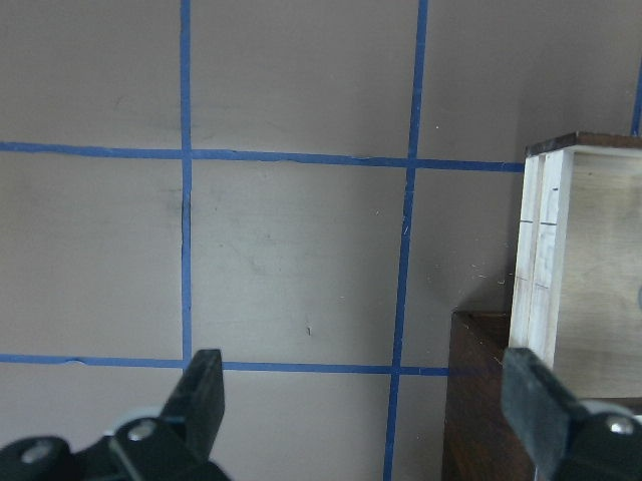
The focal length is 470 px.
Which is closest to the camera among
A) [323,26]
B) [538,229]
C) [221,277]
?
[538,229]

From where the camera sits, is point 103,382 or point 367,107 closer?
point 367,107

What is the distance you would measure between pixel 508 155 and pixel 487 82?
3.13 inches

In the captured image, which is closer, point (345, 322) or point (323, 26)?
point (323, 26)

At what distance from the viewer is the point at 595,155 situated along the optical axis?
0.354 meters

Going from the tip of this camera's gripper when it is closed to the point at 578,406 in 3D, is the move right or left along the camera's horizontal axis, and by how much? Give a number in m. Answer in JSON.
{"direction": "right", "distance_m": 0.046}

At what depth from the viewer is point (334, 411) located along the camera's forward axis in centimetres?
54.0

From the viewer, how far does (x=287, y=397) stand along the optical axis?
0.535 meters

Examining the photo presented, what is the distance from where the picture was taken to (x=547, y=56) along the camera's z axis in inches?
19.07

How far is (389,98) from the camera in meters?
0.485

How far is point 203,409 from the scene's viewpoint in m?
0.122

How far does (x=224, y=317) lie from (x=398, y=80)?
31.4 centimetres

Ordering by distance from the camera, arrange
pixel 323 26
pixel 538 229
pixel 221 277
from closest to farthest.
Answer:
pixel 538 229
pixel 323 26
pixel 221 277

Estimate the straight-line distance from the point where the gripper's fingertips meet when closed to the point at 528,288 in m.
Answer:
0.267

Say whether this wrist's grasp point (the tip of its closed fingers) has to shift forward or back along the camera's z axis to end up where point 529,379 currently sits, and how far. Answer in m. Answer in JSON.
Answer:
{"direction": "back", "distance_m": 0.037}

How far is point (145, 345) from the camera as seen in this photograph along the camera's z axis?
52.0 centimetres

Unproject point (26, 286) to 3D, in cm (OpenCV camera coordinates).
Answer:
(-32.7, 5.1, 50.5)

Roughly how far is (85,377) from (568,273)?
19.98 inches

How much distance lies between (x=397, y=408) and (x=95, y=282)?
0.365 m

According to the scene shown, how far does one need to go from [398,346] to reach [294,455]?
17.9 centimetres

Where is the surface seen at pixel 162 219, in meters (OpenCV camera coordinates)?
(-0.178, -0.020, 0.498)

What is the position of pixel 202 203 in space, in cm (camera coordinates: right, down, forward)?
(-13.5, -3.7, 49.7)

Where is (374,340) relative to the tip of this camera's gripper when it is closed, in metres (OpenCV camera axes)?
(0.040, 0.075, 0.368)

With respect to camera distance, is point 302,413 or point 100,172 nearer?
point 100,172

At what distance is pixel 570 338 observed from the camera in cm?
40.3

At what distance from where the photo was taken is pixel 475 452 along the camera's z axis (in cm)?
44.0

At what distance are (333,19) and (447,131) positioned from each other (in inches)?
6.42
